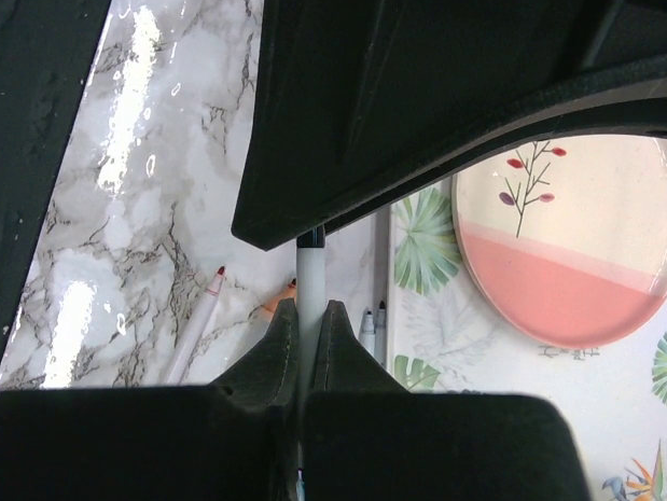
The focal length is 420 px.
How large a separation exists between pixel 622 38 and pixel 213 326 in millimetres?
228

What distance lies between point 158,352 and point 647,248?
0.359 m

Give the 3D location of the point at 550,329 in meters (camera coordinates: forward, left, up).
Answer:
(0.296, -0.153, -0.056)

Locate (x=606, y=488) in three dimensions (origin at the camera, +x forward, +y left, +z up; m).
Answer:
(0.327, -0.214, -0.187)

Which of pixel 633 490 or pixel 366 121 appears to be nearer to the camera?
pixel 366 121

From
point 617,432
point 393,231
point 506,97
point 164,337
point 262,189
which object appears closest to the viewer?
point 506,97

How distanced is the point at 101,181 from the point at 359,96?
191 mm

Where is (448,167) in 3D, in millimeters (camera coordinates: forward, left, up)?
(125, -34, 24)

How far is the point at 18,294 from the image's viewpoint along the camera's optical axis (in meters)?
0.218

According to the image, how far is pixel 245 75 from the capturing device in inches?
10.01

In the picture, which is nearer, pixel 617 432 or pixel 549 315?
pixel 549 315

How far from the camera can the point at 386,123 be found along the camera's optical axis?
0.093 metres

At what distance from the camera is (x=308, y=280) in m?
0.126

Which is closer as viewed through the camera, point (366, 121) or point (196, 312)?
point (366, 121)

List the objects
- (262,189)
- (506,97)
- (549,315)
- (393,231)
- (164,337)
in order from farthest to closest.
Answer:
(549,315)
(393,231)
(164,337)
(262,189)
(506,97)

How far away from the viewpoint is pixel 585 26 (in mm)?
72

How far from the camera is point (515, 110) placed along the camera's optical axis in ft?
0.257

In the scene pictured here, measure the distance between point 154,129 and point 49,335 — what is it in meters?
0.125

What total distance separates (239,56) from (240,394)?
233 millimetres

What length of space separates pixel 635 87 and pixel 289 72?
0.223 ft

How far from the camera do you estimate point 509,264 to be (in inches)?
11.42

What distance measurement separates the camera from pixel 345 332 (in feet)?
0.367

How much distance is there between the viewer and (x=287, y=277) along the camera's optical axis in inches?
10.26
